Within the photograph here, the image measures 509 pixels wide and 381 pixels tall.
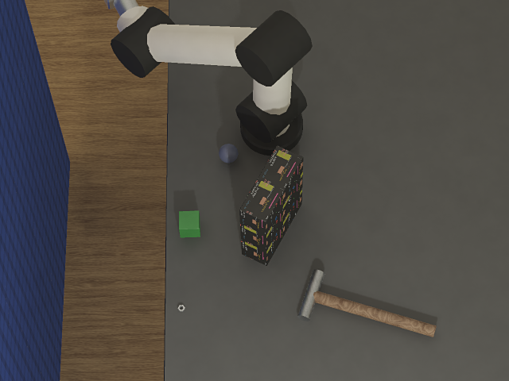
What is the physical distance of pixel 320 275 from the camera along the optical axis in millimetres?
3024

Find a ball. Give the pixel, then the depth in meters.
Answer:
[228, 153], 3.142 meters

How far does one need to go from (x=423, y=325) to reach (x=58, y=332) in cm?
123.1

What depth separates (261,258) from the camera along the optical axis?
3041mm

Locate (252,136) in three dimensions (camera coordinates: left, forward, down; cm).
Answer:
(0.4, 316.6, -11.9)

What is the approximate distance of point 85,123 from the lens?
4189 mm

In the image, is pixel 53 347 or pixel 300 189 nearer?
pixel 300 189

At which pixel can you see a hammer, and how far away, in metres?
(355, 308), 2.989 metres

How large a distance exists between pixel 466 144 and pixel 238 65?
58.4cm

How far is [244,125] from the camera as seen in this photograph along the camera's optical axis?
10.345 ft

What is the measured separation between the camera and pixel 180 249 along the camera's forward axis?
3.084 meters

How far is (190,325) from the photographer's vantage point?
300.4 cm

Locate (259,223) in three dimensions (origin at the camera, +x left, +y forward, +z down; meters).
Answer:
(-0.010, 2.887, 0.067)

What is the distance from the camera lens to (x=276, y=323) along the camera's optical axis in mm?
3003

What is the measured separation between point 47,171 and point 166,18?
2.548 ft

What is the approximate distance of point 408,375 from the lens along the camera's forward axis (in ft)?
9.666

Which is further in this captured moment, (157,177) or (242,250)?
(157,177)

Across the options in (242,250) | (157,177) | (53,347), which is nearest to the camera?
(242,250)

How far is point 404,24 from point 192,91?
0.523 metres
